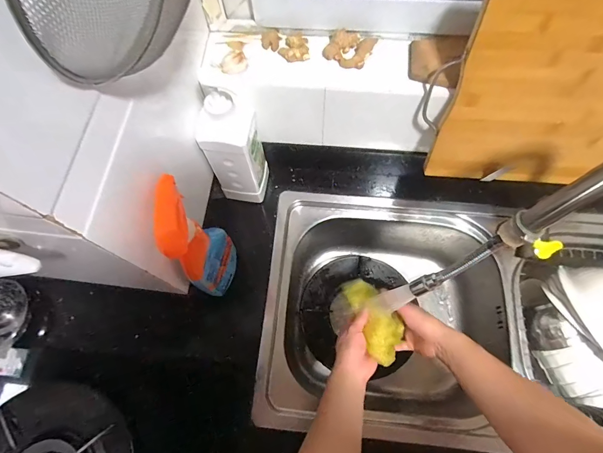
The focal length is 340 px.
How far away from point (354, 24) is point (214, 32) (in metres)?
0.213

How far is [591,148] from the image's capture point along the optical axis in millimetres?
514

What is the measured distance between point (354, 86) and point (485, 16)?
0.569ft

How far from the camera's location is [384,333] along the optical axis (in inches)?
21.02

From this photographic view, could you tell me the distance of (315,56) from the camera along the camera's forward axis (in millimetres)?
501

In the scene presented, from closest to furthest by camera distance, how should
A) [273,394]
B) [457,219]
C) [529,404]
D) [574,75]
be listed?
1. [529,404]
2. [574,75]
3. [457,219]
4. [273,394]

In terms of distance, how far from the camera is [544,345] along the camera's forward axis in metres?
0.584

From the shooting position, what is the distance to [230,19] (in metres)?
0.509

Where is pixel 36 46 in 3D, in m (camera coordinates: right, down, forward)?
(-0.157, -0.107, 0.201)

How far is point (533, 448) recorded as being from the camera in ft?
1.175

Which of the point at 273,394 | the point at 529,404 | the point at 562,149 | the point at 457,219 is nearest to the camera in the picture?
the point at 529,404

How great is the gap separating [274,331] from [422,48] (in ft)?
1.653

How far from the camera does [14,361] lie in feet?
1.820

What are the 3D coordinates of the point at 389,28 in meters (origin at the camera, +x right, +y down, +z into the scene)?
(0.131, -0.294, 0.504)

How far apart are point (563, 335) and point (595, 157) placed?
286mm

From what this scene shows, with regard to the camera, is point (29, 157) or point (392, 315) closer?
point (29, 157)

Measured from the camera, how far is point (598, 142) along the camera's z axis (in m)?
0.503

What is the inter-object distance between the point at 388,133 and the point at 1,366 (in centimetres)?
80.7

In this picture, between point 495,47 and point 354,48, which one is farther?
point 354,48

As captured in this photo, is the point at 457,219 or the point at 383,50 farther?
the point at 457,219

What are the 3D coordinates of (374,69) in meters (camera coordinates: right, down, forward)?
(0.106, -0.228, 0.492)

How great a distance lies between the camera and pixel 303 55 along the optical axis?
49.4 centimetres

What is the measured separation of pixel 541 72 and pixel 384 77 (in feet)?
0.634
